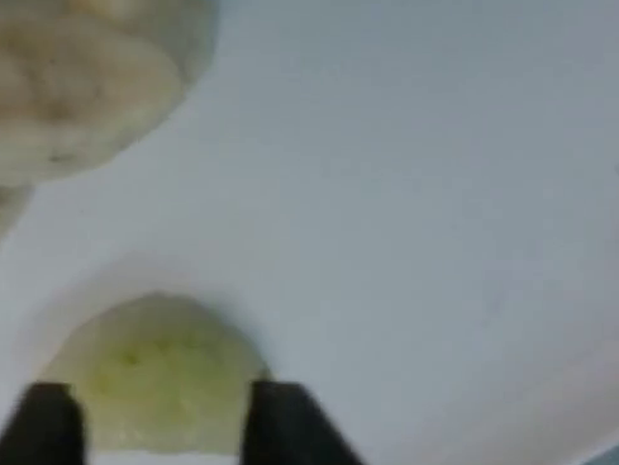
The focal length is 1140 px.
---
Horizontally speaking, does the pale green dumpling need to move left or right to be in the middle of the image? Right.
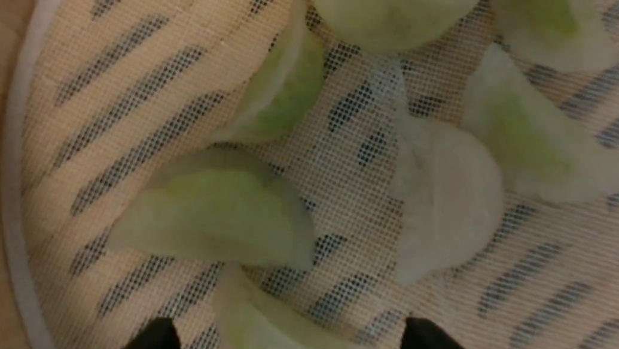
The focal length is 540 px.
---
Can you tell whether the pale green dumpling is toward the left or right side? Right.
